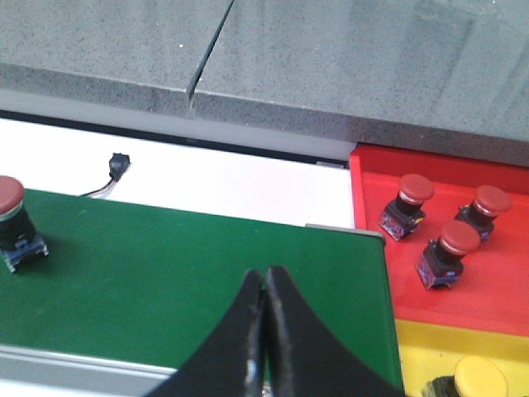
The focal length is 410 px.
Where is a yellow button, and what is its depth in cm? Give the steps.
Position in the image: (478, 378)
Edge pixels: (455, 376), (503, 376)
Span in pixels = 503 − 455 = 48 px
True span ≈ 3.6 cm
Distance = focal length × true span ÷ span in pixels = 410 × 3.6 ÷ 48 = 30.8 cm
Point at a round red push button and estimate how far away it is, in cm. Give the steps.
Position in the image: (417, 189)
Edge pixels: (400, 184), (433, 192)
Span in pixels = √((433 − 400)² + (192 − 184)²) = 34 px
True span ≈ 3.5 cm
Distance = focal length × true span ÷ span in pixels = 410 × 3.5 ÷ 34 = 42.2 cm
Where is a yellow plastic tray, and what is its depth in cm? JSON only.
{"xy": [432, 347], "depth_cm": 38.7}
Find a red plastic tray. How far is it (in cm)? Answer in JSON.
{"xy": [488, 299], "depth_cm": 43.3}
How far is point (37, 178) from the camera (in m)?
0.500
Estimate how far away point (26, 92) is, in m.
0.528
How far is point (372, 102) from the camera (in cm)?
51.7
